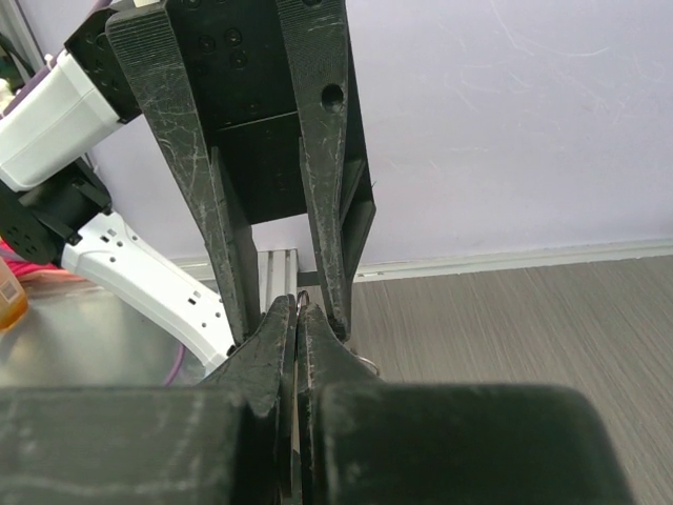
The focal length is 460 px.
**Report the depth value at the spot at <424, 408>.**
0.034 metres.

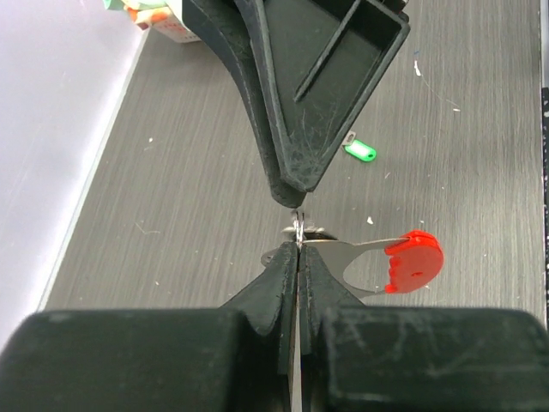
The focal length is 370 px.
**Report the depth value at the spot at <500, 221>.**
0.397 metres.

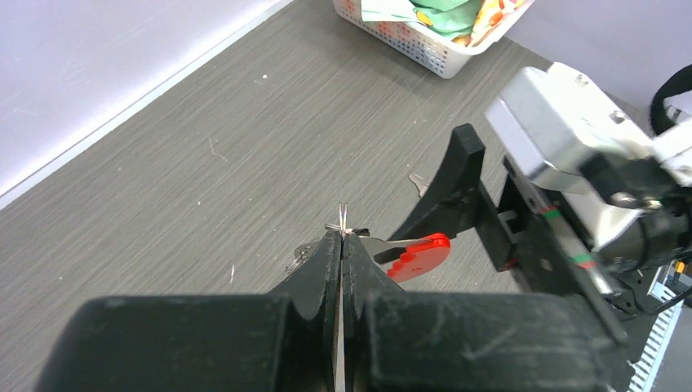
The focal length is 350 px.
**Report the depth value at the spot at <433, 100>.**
0.624 metres.

